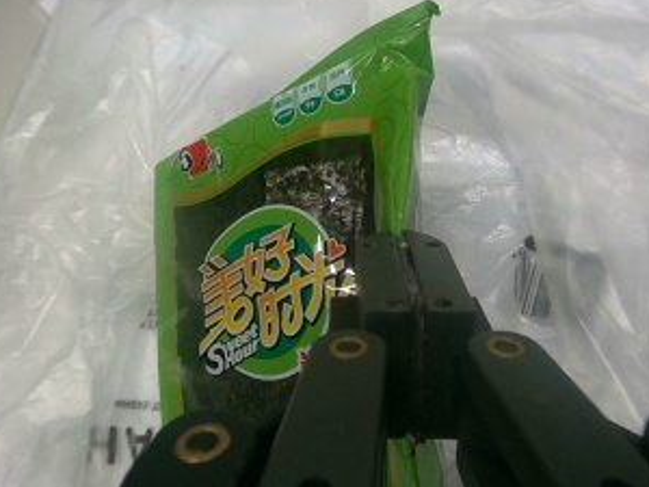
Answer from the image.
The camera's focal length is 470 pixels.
The camera depth at the point at (583, 479) is 0.05 m.
In the comparison between the point at (535, 98) and the point at (260, 76), the closer to the camera is the point at (535, 98).
Of the point at (643, 221) and the point at (487, 18), the one farther from the camera is the point at (487, 18).
The camera sees the point at (273, 76) at a depth of 0.22 m.
